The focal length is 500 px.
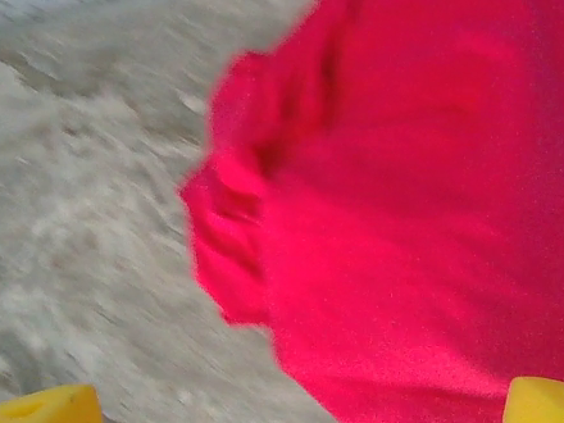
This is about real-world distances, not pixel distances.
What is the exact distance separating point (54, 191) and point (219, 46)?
0.705ft

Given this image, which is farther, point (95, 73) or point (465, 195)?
point (95, 73)

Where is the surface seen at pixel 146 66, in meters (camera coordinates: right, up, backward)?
(-0.122, 0.131, -0.456)

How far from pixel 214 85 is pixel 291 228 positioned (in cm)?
19.9

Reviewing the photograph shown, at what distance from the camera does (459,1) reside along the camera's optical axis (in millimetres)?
269

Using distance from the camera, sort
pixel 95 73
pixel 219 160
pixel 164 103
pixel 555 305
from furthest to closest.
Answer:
pixel 95 73, pixel 164 103, pixel 219 160, pixel 555 305

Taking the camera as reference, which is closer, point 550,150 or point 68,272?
point 550,150

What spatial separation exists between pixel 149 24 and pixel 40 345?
31.0cm

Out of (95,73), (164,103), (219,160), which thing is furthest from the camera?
(95,73)

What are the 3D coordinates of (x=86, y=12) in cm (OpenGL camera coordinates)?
(-19.9, 20.3, -51.4)

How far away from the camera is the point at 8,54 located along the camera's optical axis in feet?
1.840

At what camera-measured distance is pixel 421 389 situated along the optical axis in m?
0.238

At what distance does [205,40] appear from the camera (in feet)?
1.402

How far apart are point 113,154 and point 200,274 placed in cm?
19.6

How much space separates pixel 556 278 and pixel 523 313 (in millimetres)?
22

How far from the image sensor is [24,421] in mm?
76

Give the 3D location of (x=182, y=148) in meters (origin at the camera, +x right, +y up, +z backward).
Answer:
(-0.082, 0.053, -0.419)

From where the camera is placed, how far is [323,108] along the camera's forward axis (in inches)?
11.78

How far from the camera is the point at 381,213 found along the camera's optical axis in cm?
23.6

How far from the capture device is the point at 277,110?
0.964ft

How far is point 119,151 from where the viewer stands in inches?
17.85

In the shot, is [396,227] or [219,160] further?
[219,160]

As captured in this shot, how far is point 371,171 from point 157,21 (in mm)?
305
